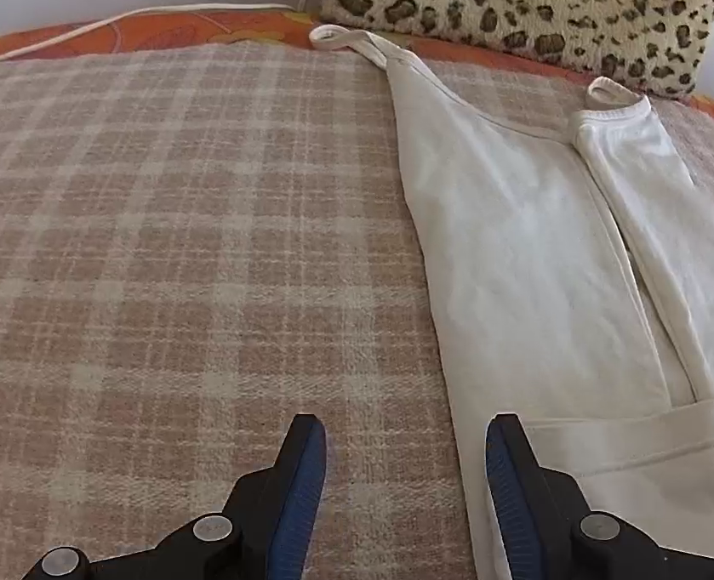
Operator: In the actual world, pixel (x=238, y=439) is how far from pixel (x=493, y=519)?
(A) 5.0 centimetres (B) 8.2 centimetres
Robot: (B) 8.2 centimetres
Operator: What's the distance from my viewpoint to pixel (x=435, y=562)?
(A) 22.0 centimetres (B) 13.8 centimetres
Robot: (B) 13.8 centimetres
Operator: What's the straight distance from pixel (x=464, y=538) over to pixel (x=668, y=13)?
(A) 45.7 centimetres (B) 99.7 centimetres (C) 20.9 centimetres
Robot: (A) 45.7 centimetres
Operator: Find the distance between pixel (x=464, y=538) and the camera.
(A) 14.4 centimetres (B) 24.9 centimetres
Robot: (A) 14.4 centimetres
Operator: Which one's further back, pixel (x=254, y=517) or pixel (x=463, y=491)?
(A) pixel (x=254, y=517) (B) pixel (x=463, y=491)
Robot: (B) pixel (x=463, y=491)
